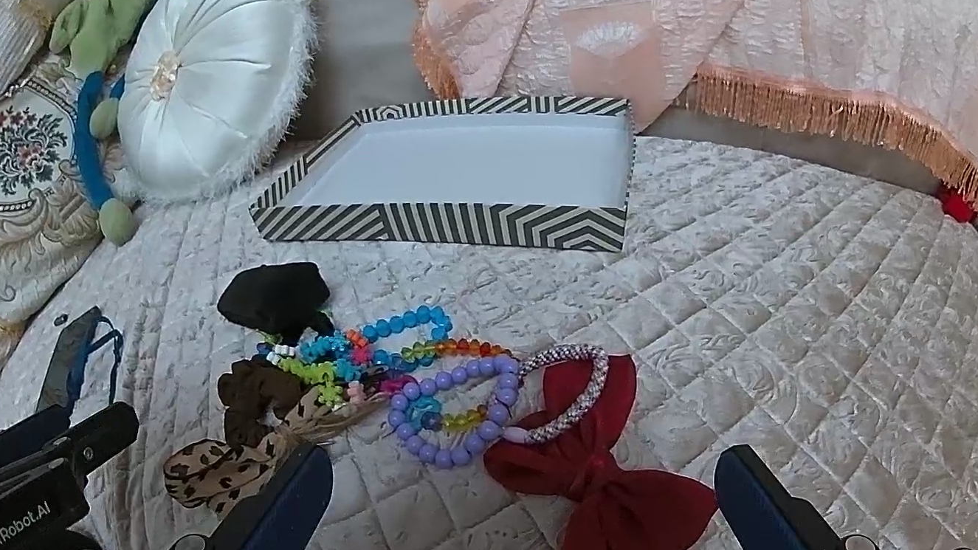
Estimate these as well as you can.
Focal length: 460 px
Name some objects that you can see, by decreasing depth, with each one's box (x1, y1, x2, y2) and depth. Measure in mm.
striped box lid: [250, 96, 630, 252], 309 mm
blue bead bracelet: [359, 304, 453, 373], 273 mm
brown scrunchie: [217, 357, 305, 448], 228 mm
purple bead bracelet: [388, 354, 521, 470], 204 mm
leopard print bow: [163, 389, 388, 515], 174 mm

